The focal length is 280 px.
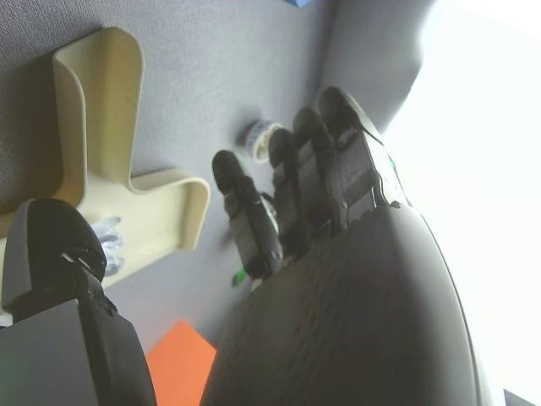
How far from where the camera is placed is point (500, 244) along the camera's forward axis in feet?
1.25

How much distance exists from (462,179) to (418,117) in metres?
0.10

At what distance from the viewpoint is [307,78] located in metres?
0.30

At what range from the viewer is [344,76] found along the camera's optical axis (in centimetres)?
29.9

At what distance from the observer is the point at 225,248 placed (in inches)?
14.85

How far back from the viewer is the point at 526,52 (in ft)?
0.74

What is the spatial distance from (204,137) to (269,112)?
85 millimetres

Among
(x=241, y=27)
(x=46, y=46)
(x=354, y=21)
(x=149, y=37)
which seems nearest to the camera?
(x=46, y=46)

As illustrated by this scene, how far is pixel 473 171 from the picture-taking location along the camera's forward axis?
327mm

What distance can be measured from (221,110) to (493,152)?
28.5 centimetres

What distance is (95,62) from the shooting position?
12.2cm

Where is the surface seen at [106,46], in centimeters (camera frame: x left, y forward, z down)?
(8.2, 12.3, -7.6)

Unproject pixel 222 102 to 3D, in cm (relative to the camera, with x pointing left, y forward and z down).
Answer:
(5.1, 21.5, -8.7)

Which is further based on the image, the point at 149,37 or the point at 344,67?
the point at 344,67

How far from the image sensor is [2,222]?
0.416 feet

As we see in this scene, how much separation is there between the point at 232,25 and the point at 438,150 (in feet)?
0.87

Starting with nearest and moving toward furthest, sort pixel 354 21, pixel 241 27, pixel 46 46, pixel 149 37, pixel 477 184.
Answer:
1. pixel 46 46
2. pixel 149 37
3. pixel 241 27
4. pixel 354 21
5. pixel 477 184

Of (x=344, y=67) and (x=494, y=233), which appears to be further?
(x=494, y=233)

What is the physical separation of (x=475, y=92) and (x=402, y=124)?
0.08 metres

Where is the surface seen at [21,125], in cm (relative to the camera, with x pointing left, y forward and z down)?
(11.3, 11.5, -3.8)

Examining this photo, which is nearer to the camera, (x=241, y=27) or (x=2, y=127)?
(x=2, y=127)

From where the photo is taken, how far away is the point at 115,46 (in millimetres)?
123

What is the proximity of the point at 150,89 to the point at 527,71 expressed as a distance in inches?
11.71
